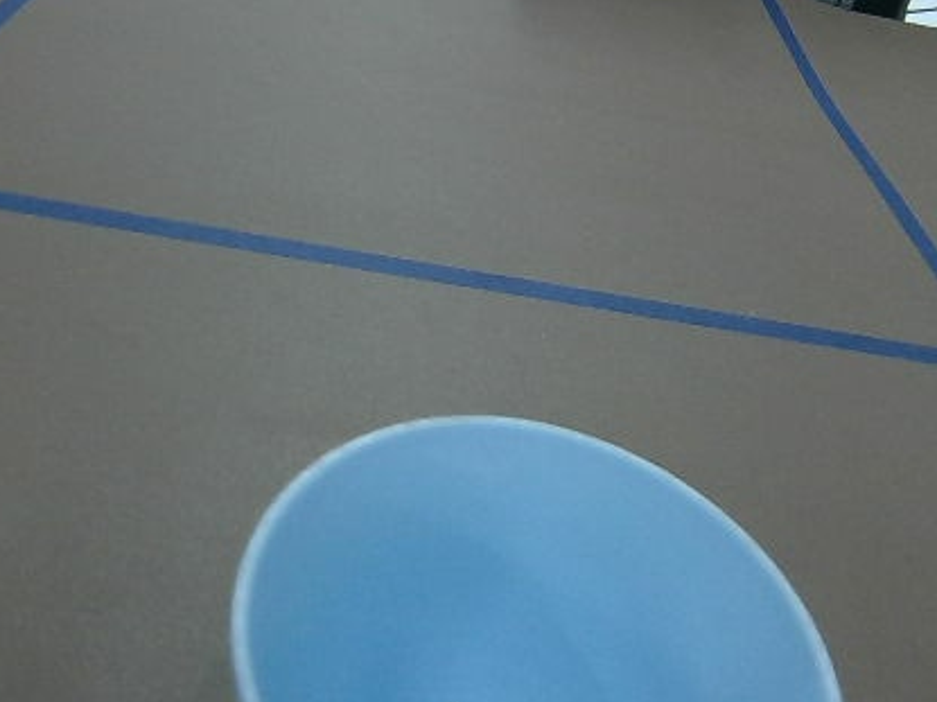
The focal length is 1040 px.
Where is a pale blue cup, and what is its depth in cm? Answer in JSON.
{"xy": [506, 637], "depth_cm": 18.9}
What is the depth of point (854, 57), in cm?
60.5
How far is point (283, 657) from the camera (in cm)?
15.8
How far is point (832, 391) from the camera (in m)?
0.33
